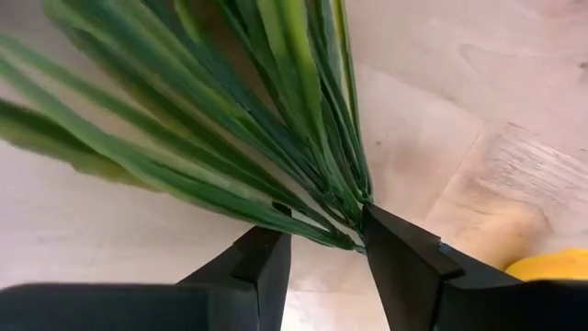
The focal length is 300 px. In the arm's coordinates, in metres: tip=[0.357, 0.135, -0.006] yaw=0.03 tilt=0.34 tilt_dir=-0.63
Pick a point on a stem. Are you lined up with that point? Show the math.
Stem: pixel (347, 208)
Where the gripper would land: (323, 220)
Gap right in the picture ~ 0.004 m
Gap up in the picture ~ 0.012 m
Picture right, in the arm's axes = (cos(yaw), sin(yaw)) = (cos(0.03), sin(0.03)) = (1.000, 0.030)
Picture up, in the arm's axes = (-sin(yaw), cos(yaw)) = (-0.030, 1.000)
Move = gap right * picture right + gap up * picture up = 0.004 * (1.000, 0.030) + 0.012 * (-0.030, 1.000) = (0.004, 0.012) m
Goal = tip + move = (0.357, 0.135) + (0.004, 0.012) = (0.361, 0.147) m
Distance to move = sqrt(0.004**2 + 0.012**2) = 0.013 m
Lined up (within 0.02 m)? 0.013 < 0.02, so yes
